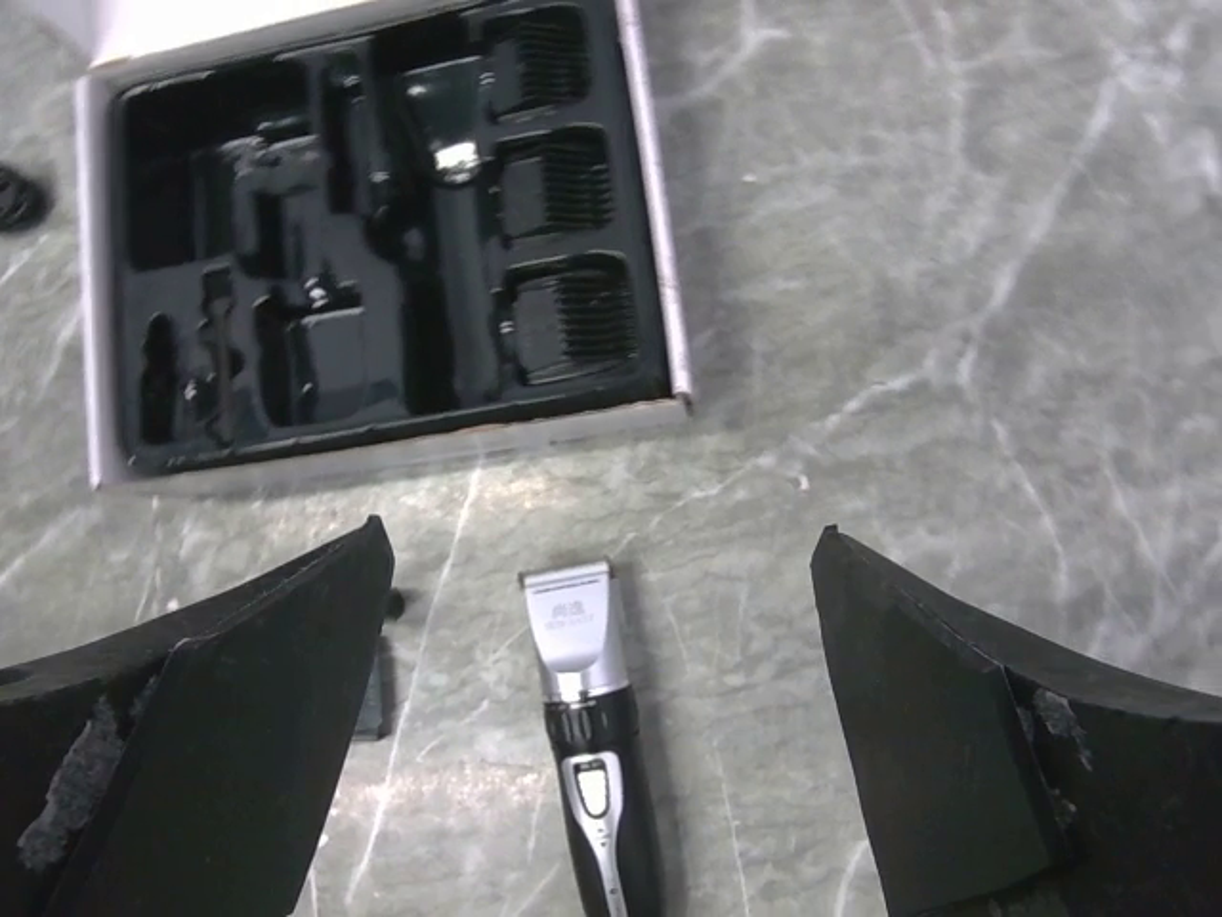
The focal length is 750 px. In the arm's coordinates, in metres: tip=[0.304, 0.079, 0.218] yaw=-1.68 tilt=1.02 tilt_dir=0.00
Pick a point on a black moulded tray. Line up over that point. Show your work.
Black moulded tray: pixel (384, 228)
Going straight down, the gripper lands at: (696, 553)
Gap right in the image ≈ -0.136 m
Gap up in the image ≈ 0.146 m
Image right, in the arm's axes = (cos(yaw), sin(yaw)) = (cos(-1.68), sin(-1.68)) = (-0.109, -0.994)
Image up, in the arm's axes = (-sin(yaw), cos(yaw)) = (0.994, -0.109)
Move = gap right × image right + gap up × image up = -0.136 × (-0.109, -0.994) + 0.146 × (0.994, -0.109) = (0.160, 0.119) m
New position = tip + move = (0.304, 0.079) + (0.160, 0.119) = (0.464, 0.198) m
Distance to move = √(0.160² + 0.119²) = 0.199 m
Lined up before the move (within 0.02 m)? 0.199 ≥ 0.02, so no
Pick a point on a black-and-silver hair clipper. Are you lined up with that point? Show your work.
Black-and-silver hair clipper: pixel (575, 600)
Going straight down, the gripper lands at: (696, 553)
Gap right in the image ≈ -0.051 m
Gap up in the image ≈ -0.022 m
Image right, in the arm's axes = (cos(yaw), sin(yaw)) = (cos(-1.68), sin(-1.68)) = (-0.109, -0.994)
Image up, in the arm's axes = (-sin(yaw), cos(yaw)) = (0.994, -0.109)
Move = gap right × image right + gap up × image up = -0.051 × (-0.109, -0.994) + (-0.022) × (0.994, -0.109) = (-0.016, 0.053) m
New position = tip + move = (0.304, 0.079) + (-0.016, 0.053) = (0.288, 0.132) m
Distance to move = √((-0.016)² + 0.053²) = 0.055 m
Lined up (within 0.02 m)? 0.055 ≥ 0.02, so no
